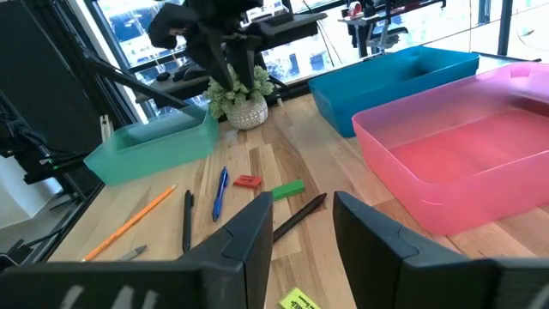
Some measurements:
> How far apart sideways are the gripper tips and the orange pencil, and in what direction? Answer in a sentence.
The lateral move that lines the hand up with the orange pencil is 268 mm left.
> Need the vertical delta between the gripper's pointing axis and the orange pencil in end-effector coordinates. Answer in a sentence.
The end-effector-frame vertical offset from the gripper line to the orange pencil comes out to 203 mm down.
> Would moving the gripper 160 mm in its pointing direction leave it still before the orange pencil?
yes
